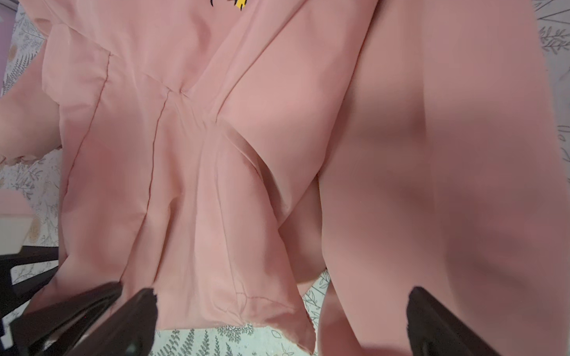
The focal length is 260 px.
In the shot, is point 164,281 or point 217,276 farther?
point 164,281

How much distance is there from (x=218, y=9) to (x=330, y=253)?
19.9 centimetres

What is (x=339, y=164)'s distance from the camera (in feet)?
0.593

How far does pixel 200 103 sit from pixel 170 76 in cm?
3.8

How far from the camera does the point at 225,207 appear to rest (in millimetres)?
161

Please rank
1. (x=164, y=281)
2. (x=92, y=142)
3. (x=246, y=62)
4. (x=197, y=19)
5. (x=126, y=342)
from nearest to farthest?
(x=126, y=342) → (x=246, y=62) → (x=197, y=19) → (x=92, y=142) → (x=164, y=281)

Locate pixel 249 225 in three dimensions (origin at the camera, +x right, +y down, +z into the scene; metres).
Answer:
(-0.021, 0.026, 0.159)

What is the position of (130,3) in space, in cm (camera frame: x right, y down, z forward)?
(-13.4, -14.2, 21.5)

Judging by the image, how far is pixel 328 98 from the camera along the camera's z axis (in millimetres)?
157

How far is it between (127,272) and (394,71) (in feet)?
0.915

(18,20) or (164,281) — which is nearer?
(164,281)

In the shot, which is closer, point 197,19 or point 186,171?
point 197,19

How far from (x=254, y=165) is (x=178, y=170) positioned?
0.397 feet

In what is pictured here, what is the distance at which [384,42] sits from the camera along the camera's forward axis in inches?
6.53

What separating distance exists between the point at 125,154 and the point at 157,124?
0.041 metres

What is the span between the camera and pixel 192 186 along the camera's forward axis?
0.829ft

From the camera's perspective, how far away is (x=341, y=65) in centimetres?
15.7

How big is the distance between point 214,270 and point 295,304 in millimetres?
55

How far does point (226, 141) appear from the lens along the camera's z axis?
0.524ft

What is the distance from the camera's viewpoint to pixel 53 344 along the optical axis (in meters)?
0.207

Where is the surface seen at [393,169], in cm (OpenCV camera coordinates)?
(6.7, -0.6, 16.5)

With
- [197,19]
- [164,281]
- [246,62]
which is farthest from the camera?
[164,281]

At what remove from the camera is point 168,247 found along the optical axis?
266mm
